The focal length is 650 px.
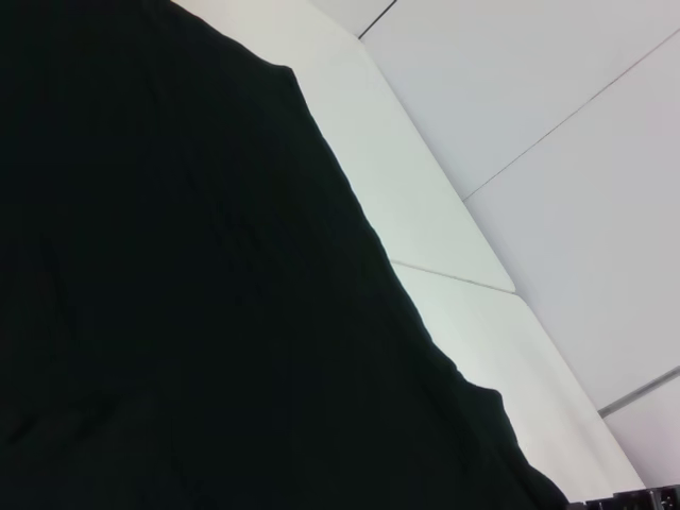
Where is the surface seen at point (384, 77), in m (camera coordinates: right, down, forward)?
(0.092, -0.327, 1.168)

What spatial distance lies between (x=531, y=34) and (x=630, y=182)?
28.3 cm

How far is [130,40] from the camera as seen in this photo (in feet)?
1.789

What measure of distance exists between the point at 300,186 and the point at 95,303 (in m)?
0.305

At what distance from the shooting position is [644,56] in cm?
89.5

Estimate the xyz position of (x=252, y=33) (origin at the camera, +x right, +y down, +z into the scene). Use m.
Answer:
(-0.097, -0.272, 0.785)

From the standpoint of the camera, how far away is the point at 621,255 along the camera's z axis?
88.7 cm

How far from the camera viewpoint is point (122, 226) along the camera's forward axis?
15.57 inches

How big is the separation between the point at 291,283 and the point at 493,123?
2.123 feet

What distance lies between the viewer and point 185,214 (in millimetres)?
451

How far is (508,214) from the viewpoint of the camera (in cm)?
99.9

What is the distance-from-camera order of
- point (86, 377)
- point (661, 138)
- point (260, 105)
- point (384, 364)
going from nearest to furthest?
1. point (86, 377)
2. point (384, 364)
3. point (260, 105)
4. point (661, 138)

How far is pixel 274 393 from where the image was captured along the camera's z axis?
0.400 meters

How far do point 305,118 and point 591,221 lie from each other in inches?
17.59

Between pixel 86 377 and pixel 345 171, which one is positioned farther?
pixel 345 171

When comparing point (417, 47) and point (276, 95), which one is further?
point (417, 47)

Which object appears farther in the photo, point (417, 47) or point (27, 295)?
point (417, 47)

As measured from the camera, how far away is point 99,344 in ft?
1.069

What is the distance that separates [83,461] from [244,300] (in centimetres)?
17.7

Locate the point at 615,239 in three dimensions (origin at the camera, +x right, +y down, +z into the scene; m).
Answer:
(0.387, -0.026, 0.894)

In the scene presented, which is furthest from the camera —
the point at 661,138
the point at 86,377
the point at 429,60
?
the point at 429,60

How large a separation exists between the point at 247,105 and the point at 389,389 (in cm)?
31.3

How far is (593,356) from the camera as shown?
2.933 ft
